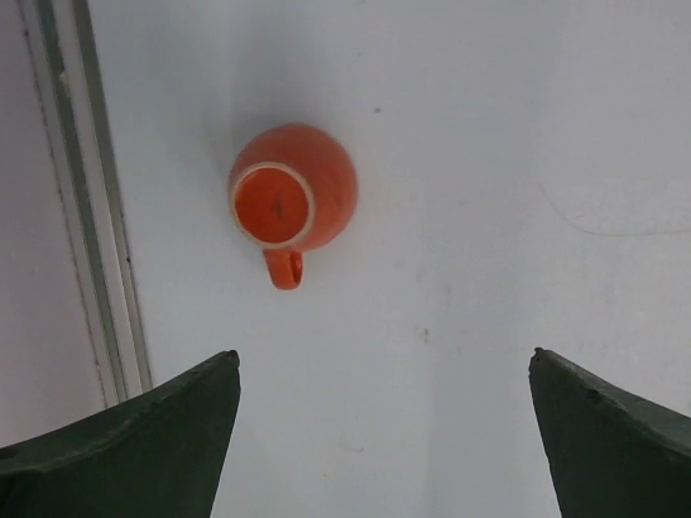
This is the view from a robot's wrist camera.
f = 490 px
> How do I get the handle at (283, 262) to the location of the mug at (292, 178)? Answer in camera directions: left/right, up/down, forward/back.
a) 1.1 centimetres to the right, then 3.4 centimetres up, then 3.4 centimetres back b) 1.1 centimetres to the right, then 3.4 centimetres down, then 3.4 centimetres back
a) 1.1 centimetres to the right, then 3.4 centimetres up, then 3.4 centimetres back
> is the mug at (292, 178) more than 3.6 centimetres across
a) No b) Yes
b) Yes
